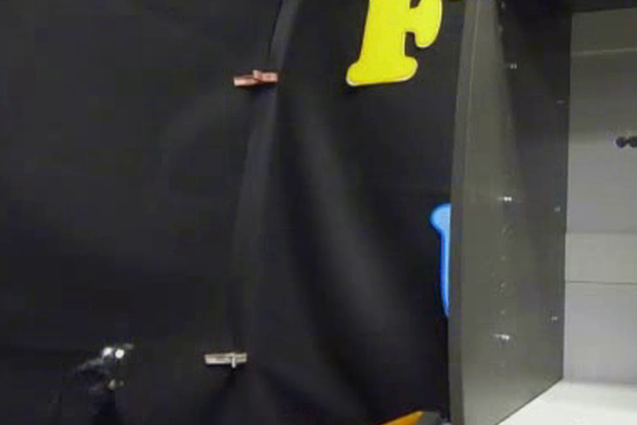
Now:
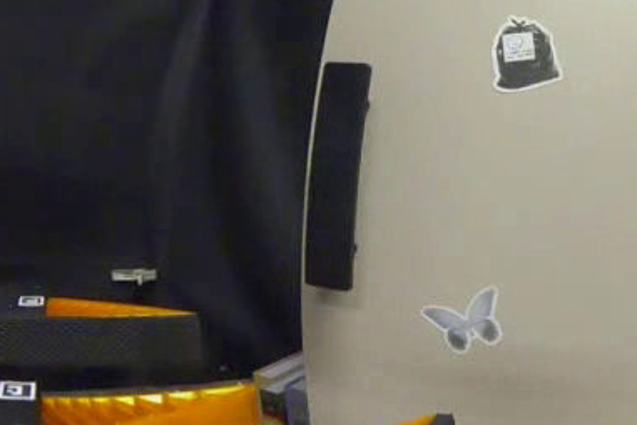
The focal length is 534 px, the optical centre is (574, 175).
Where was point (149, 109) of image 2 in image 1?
[229, 205]
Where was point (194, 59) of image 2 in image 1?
[268, 157]
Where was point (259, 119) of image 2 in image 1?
[340, 213]
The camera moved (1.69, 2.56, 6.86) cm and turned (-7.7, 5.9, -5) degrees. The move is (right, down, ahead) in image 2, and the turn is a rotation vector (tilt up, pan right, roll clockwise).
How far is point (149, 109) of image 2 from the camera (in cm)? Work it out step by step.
Same point in image 1: (229, 205)
Lens distortion: too large to triangulate
Estimated depth ≈ 76.2 cm
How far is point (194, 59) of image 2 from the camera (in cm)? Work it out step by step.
Same point in image 1: (268, 157)
Lens distortion: too large to triangulate
Estimated depth ≈ 83.5 cm
